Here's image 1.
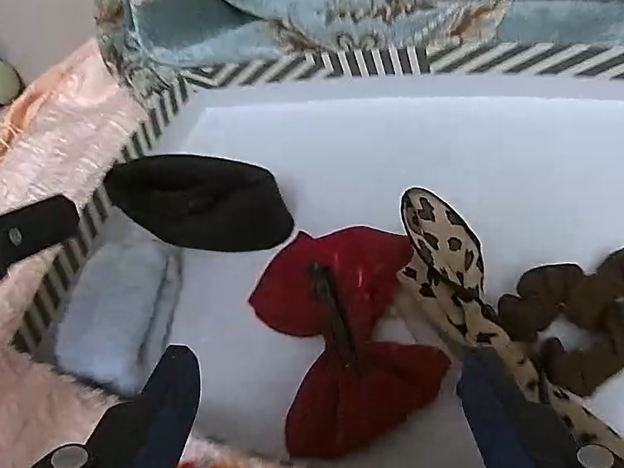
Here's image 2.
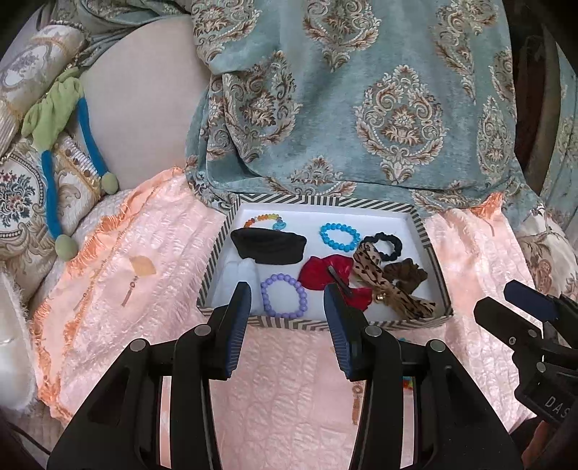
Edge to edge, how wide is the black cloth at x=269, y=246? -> 0.051 m.
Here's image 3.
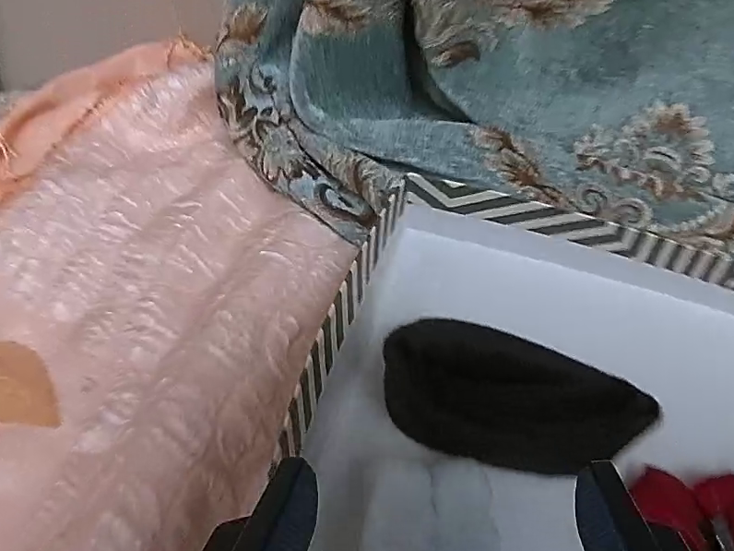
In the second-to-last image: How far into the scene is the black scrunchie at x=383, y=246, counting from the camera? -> 0.345 m.
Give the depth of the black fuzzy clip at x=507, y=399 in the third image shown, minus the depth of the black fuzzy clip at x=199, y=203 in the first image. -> -0.055 m.
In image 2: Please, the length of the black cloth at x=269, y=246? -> 0.101 m.
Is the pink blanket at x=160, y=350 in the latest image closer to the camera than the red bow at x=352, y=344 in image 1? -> No.
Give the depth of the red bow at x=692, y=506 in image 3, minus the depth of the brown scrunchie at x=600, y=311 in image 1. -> 0.034 m.
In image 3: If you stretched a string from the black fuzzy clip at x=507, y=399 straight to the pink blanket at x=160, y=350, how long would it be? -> 0.158 m.
